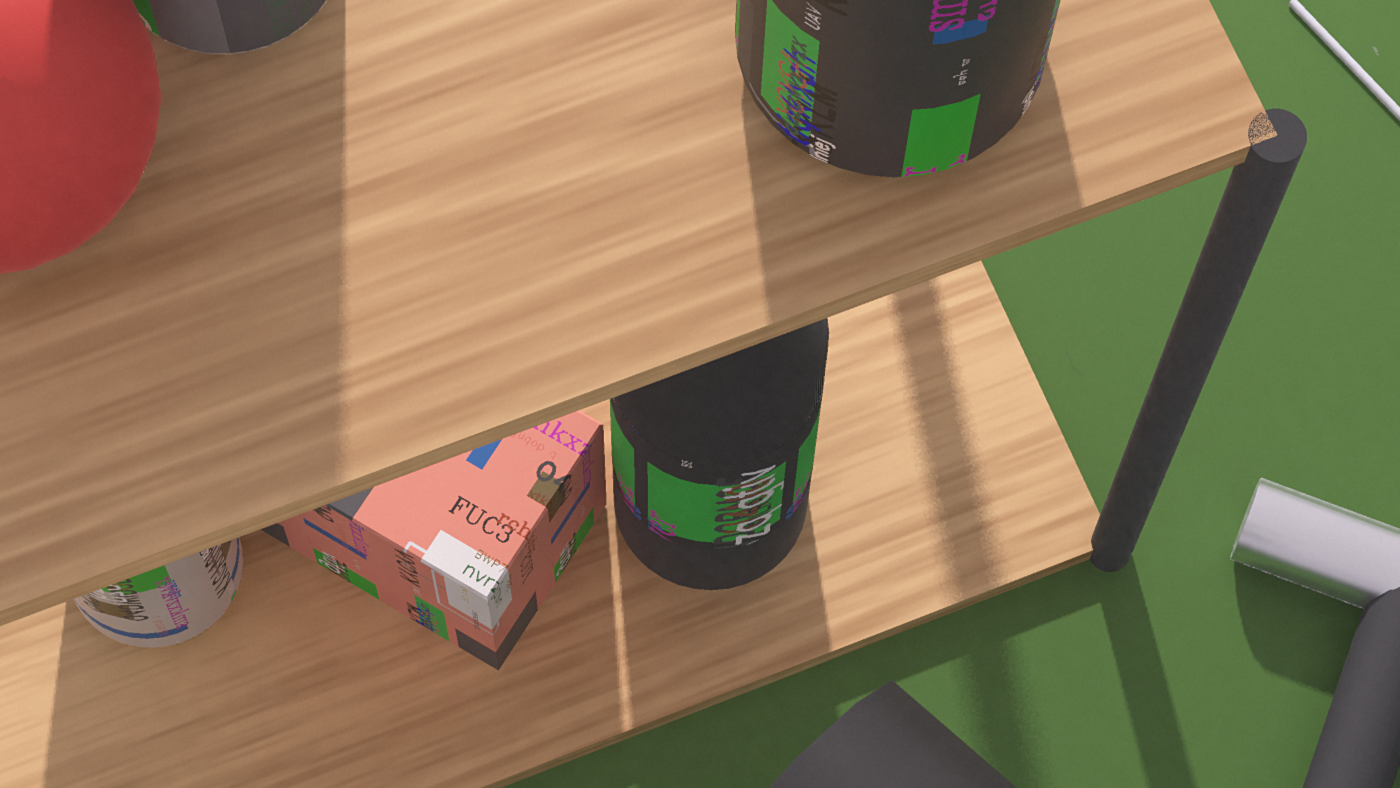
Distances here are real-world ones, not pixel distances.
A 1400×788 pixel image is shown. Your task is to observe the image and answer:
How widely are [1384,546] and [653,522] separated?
0.732ft

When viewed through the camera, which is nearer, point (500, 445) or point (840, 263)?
point (840, 263)

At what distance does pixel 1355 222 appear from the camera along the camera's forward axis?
109.9 cm

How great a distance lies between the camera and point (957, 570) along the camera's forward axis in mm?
1047

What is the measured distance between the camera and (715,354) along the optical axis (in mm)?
759

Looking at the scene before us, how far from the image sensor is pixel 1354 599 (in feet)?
3.41

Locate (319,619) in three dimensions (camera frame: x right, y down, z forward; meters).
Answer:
(-0.116, 0.069, 1.039)

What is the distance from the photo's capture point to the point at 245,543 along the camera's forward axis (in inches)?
41.22

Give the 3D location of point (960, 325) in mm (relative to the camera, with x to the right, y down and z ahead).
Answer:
(82, -22, 1075)

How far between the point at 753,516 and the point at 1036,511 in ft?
0.37

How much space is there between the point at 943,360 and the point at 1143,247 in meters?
0.08

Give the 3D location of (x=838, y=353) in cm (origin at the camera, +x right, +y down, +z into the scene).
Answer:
(4.3, -1.3, 107.1)

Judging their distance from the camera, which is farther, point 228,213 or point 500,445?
point 500,445

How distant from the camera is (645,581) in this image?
1044 millimetres

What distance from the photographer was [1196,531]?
1062mm

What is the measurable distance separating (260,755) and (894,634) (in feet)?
0.64

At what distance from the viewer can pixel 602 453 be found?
100.6cm

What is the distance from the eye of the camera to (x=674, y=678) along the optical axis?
1.03m

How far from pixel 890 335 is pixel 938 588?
84 mm

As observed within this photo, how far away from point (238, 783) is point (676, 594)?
0.471ft
